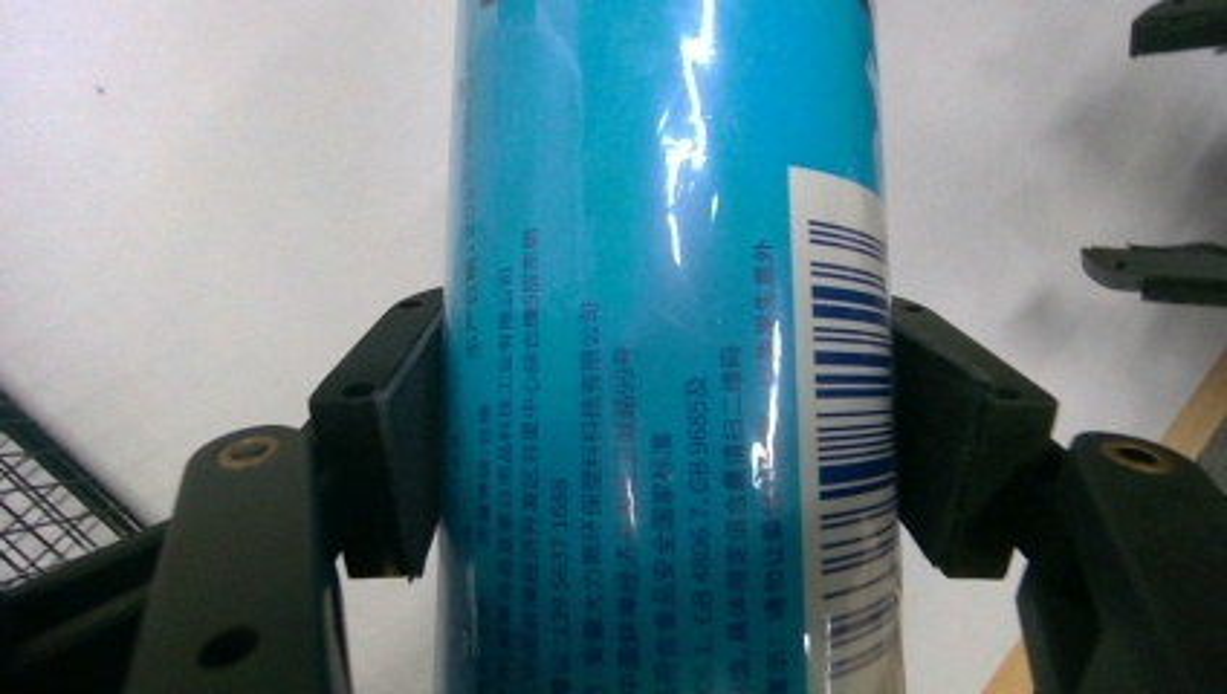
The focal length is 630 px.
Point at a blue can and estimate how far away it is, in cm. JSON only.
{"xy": [669, 542], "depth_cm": 6.8}
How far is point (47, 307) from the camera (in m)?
0.201
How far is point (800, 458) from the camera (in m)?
0.072
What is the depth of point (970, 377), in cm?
7.8
